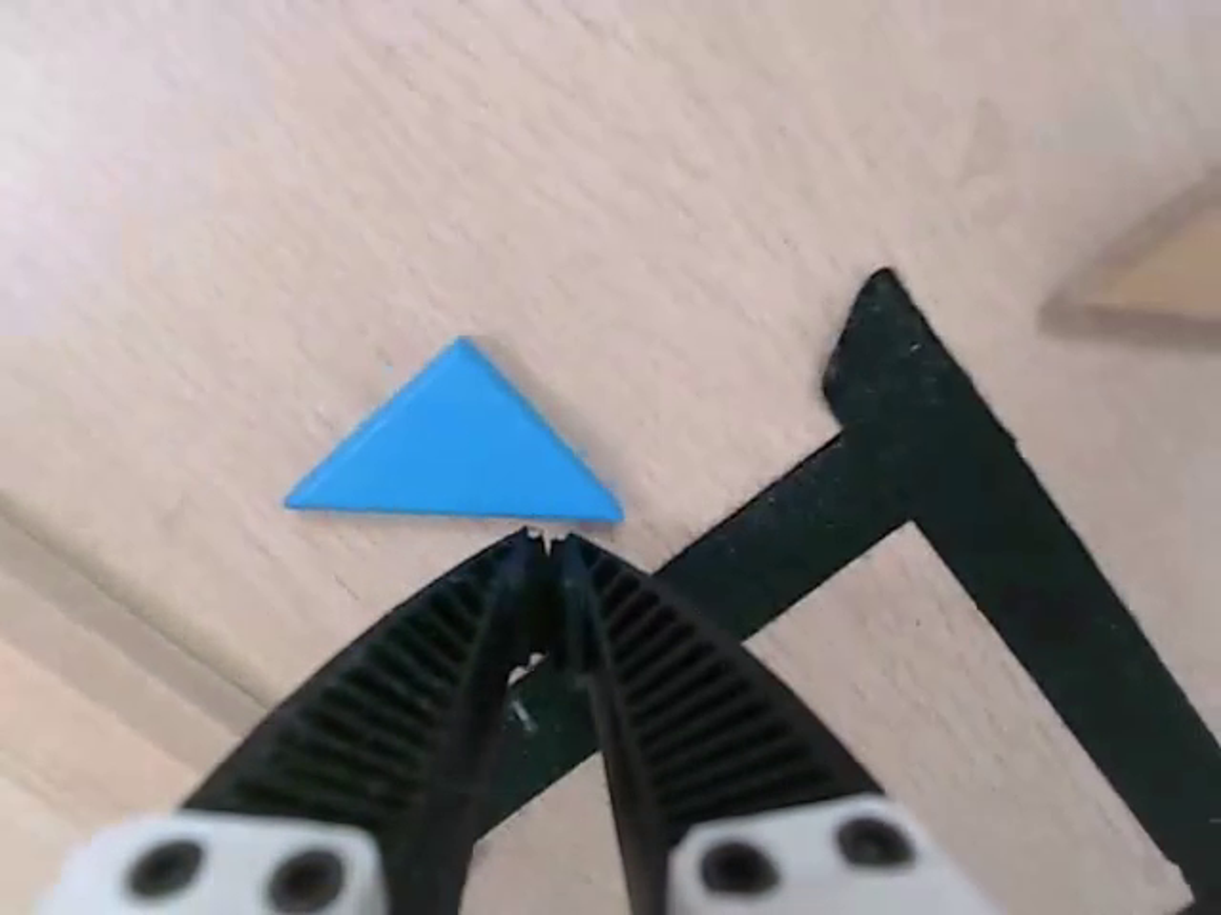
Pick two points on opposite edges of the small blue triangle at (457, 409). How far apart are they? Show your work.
Real size ≈ 2.5 cm
Edges: (453, 513), (460, 338)
Size in the image = √((460 - 453)² + (513 - 338)²) = 175 px
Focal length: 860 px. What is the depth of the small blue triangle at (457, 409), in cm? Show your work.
Depth = focal length · real size / size in the image = 860 · 2.5 / 175 = 12.3 cm
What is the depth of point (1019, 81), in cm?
12.1
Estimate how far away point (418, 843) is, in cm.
8.1
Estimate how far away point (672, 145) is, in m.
0.120
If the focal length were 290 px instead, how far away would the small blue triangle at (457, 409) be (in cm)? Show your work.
Depth = focal length · real size / size in the image = 290 · 2.5 / 175 = 4.1 cm
